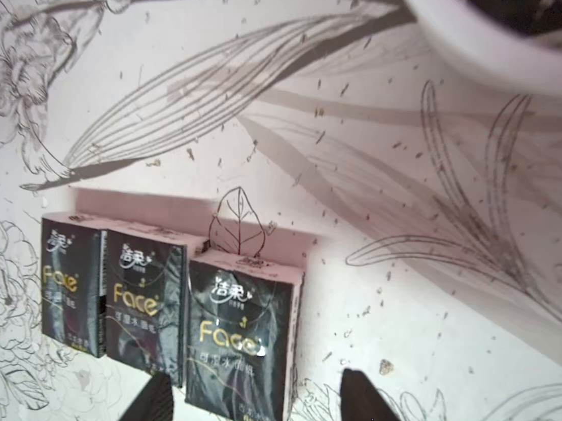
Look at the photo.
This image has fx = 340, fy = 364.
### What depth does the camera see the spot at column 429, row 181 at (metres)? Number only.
0.133

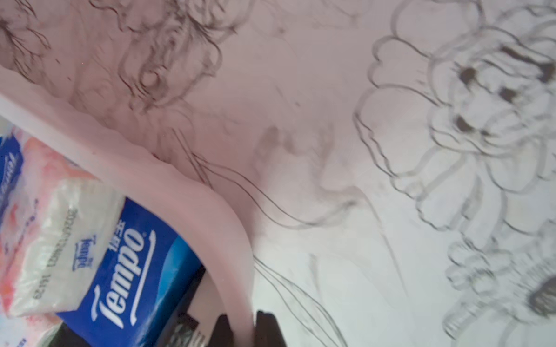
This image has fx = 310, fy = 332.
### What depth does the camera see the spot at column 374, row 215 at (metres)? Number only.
0.148

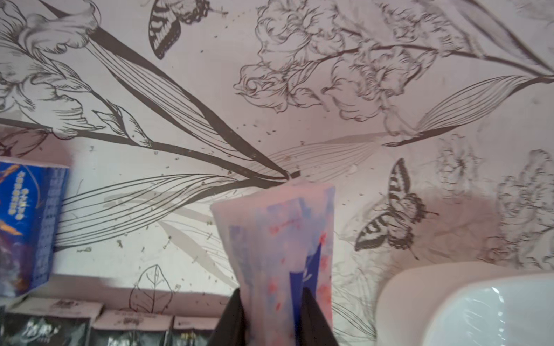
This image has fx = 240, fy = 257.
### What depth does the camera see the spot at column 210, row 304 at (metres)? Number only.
0.184

